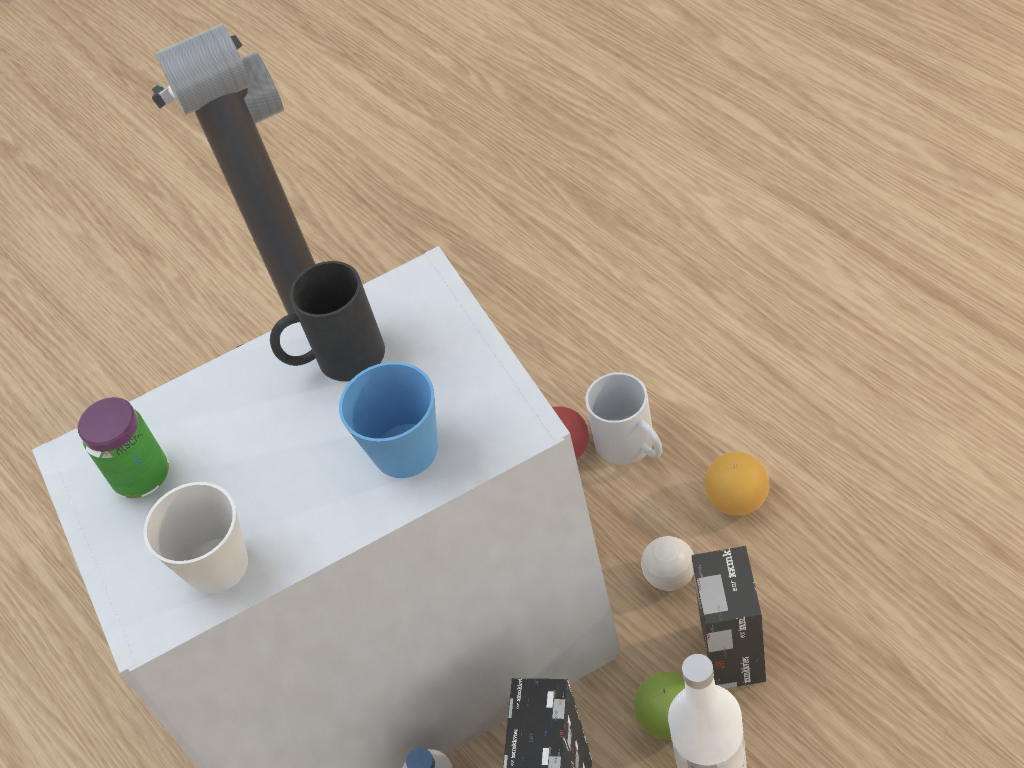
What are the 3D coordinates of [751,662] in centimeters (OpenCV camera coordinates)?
(27.5, 32.0, 174.6)

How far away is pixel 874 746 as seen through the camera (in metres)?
1.72

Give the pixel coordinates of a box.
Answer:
(730, 616)

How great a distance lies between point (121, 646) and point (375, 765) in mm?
433

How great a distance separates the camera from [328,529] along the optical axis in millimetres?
1452

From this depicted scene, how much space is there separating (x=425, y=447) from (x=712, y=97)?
1.14m

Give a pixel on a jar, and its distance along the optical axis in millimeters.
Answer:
[123, 447], 1447 millimeters

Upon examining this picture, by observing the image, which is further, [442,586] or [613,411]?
[613,411]

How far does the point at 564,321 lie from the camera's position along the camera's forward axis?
2165 mm

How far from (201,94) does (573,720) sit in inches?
32.46

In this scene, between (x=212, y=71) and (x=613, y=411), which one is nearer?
(x=212, y=71)

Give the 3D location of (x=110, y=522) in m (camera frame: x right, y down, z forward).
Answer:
(-0.396, 0.137, 1.499)

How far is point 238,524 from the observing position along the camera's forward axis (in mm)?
1395

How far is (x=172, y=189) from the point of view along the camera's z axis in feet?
8.08

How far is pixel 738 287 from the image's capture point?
2.15 m

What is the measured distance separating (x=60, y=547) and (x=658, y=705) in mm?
868

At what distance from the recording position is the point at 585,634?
5.779 feet

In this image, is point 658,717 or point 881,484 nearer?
point 658,717

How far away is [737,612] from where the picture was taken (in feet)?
5.46
